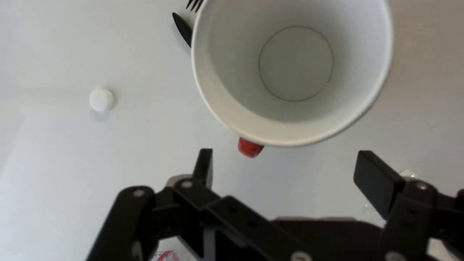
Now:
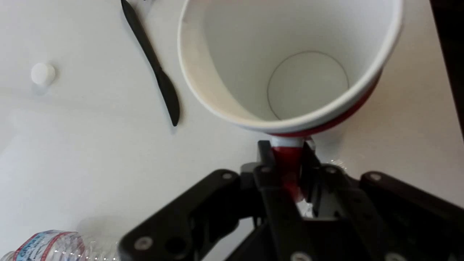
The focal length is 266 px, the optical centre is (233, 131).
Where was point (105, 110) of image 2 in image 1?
[174, 131]
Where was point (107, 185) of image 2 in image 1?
hidden
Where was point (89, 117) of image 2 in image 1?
[159, 139]
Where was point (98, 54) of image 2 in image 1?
[156, 75]
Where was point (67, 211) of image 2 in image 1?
hidden
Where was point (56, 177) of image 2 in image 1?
hidden
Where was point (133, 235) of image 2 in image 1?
on the gripper
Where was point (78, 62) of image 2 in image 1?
[136, 84]
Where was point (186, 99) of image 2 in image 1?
hidden
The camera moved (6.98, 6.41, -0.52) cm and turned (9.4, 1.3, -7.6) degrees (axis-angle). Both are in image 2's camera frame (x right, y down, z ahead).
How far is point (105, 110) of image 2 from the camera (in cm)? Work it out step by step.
Match in image 1: (174, 131)
Lens distortion: small
Without the rotation = (174, 131) rotated by (-9.4, -1.3, 7.6) degrees = (165, 167)
Disparity in x = 165 − 105 = 60 px
Pixels from centre = 165 − 233 = -68 px
Depth = (focal length × move right − pixels from centre × move ahead) ÷ disparity = (266 × 6.98 − (-68) × (-0.52)) ÷ 60 = (1856.68 − 35.36) ÷ 60 = 1821.32 ÷ 60 = 30.4 cm
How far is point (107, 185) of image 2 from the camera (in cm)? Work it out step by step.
Match in image 1: hidden, so can't triangulate
Depth ≈ 29.9 cm
